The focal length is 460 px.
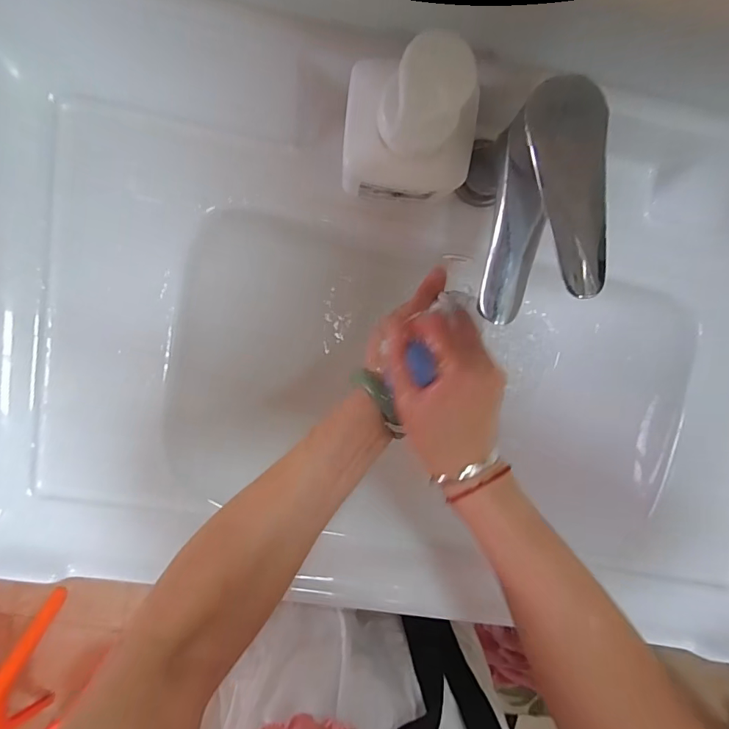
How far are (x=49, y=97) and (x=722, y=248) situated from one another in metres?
0.597

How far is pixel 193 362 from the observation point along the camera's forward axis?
0.436m

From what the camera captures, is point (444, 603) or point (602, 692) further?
point (444, 603)

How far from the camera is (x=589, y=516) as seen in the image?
51.5cm

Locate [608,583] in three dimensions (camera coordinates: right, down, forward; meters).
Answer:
(0.265, 0.238, 0.502)

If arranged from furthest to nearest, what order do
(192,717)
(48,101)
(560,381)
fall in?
(560,381), (48,101), (192,717)

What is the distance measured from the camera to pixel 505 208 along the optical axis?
0.285m

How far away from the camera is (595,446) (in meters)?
0.512

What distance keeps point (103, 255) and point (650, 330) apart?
52.3 centimetres

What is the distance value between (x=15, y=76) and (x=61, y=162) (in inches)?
2.36

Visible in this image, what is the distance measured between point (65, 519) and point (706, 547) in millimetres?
624

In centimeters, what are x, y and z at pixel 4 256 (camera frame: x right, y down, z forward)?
(-28.5, -8.5, 36.6)

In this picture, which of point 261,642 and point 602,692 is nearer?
point 602,692

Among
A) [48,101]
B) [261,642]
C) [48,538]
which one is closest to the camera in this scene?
[48,101]

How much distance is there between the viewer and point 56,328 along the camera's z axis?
398 mm

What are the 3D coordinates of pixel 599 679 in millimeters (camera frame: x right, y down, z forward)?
(134, 180, 265)

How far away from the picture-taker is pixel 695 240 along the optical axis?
0.446m

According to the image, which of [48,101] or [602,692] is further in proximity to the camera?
[48,101]

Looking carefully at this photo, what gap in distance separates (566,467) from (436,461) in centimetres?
27.2

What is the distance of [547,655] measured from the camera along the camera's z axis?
28.4 centimetres

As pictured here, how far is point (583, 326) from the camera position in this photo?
50.1cm

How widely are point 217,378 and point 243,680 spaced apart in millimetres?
273

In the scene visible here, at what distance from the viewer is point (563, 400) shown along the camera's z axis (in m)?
0.523
